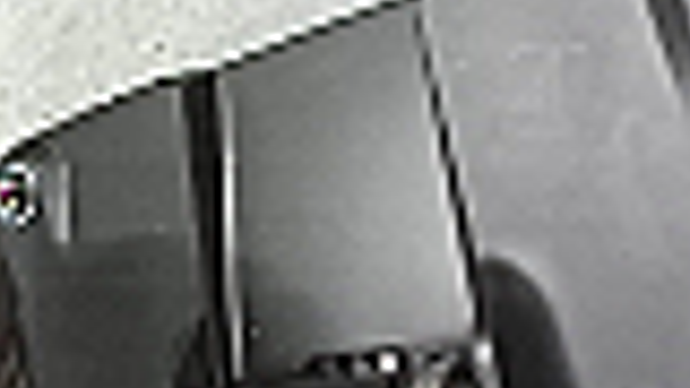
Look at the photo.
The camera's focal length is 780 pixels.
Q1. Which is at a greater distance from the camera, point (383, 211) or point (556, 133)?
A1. point (383, 211)

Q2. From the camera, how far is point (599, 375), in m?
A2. 0.42 m

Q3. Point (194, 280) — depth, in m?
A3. 0.55 m

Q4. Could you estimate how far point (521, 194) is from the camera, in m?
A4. 0.45 m

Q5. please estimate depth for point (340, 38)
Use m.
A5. 0.59 m

